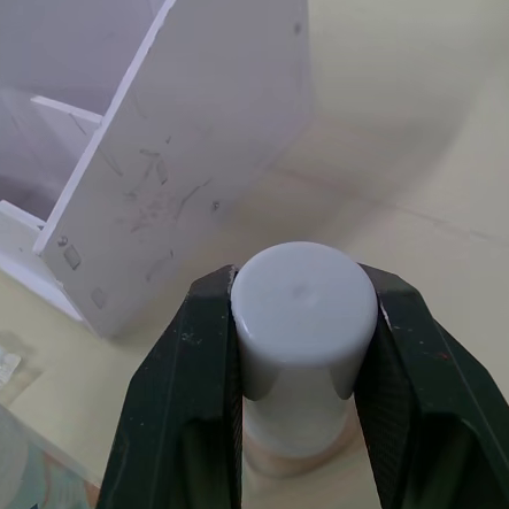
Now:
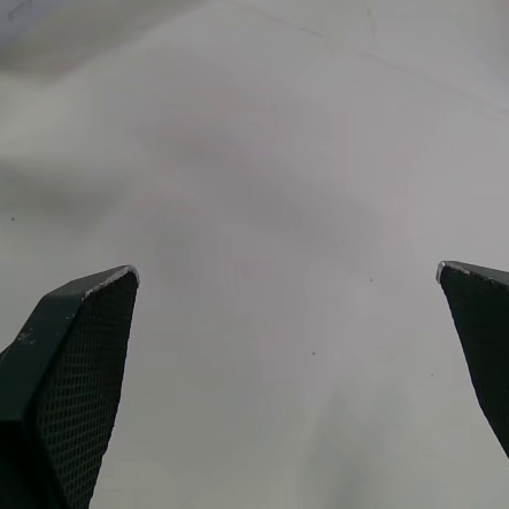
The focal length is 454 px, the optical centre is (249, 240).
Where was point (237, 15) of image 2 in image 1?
[432, 243]
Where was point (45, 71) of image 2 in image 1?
hidden
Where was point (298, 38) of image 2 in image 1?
out of view
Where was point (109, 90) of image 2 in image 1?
hidden
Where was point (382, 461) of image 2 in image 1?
out of view
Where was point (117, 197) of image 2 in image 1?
out of view
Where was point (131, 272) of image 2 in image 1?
on the gripper
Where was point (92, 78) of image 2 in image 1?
hidden
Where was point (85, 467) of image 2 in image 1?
on the gripper
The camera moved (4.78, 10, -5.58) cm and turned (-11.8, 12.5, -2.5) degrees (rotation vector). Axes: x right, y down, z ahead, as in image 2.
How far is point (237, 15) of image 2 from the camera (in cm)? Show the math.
Same point in image 1: (432, 243)
Lens distortion: small
Without the rotation = (432, 243) rotated by (11.8, -12.5, 2.5) degrees = (328, 156)
Shift in y = 156 - 15 = 141 px
Pixels from centre = 156 - 240 = -84 px
Depth = (focal length * move down - pixels from centre * move ahead) / shift = (454 * 10 - (-84) * (-5.58)) / 141 = (4540 - 468.72) / 141 = 4071.28 / 141 = 28.9 cm
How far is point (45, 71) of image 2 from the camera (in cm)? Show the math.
Same point in image 1: hidden, so can't triangulate
Estimated depth: about 24.6 cm
